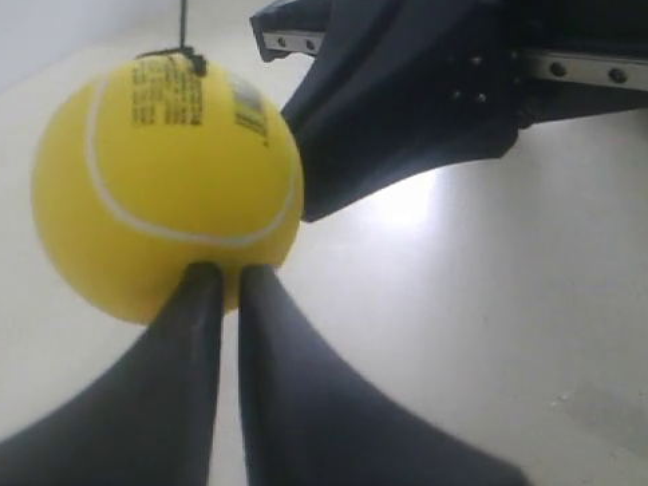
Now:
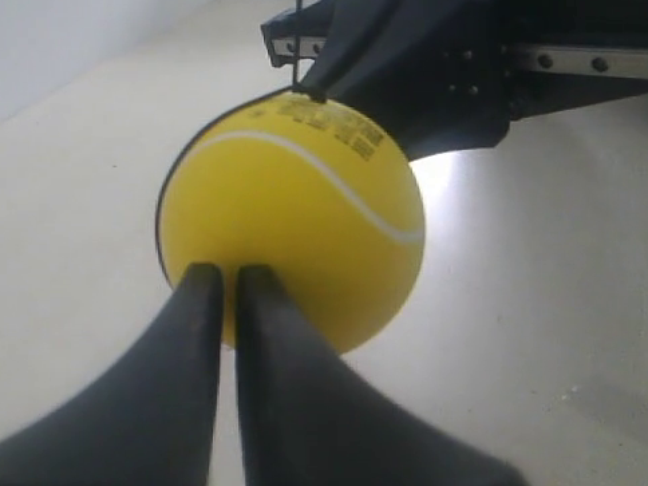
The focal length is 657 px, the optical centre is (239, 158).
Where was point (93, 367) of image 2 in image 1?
[60, 364]
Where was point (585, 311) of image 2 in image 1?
[574, 313]
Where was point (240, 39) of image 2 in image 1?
[226, 31]
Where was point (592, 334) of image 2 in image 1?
[581, 337]
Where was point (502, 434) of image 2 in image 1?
[490, 440]
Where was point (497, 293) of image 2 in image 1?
[484, 294]
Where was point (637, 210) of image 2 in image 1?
[626, 212]
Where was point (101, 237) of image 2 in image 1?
hidden
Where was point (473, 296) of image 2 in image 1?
[459, 296]
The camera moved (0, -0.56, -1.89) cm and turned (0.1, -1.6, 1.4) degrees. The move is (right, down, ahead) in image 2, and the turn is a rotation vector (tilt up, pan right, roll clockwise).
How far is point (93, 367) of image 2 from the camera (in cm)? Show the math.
Same point in image 1: (60, 364)
Lens distortion: small
Without the rotation = (60, 364) rotated by (-0.1, 1.6, -1.4) degrees = (85, 368)
Disparity in x = 85 − 93 = -8 px, too small to triangulate
Depth ≈ 37.9 cm
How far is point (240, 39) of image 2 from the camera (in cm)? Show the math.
Same point in image 1: (226, 31)
Lens distortion: small
Without the rotation = (226, 31) rotated by (-0.1, 1.6, -1.4) degrees = (241, 32)
Disparity in y = 32 − 39 = -7 px, too small to triangulate
Depth ≈ 96.5 cm
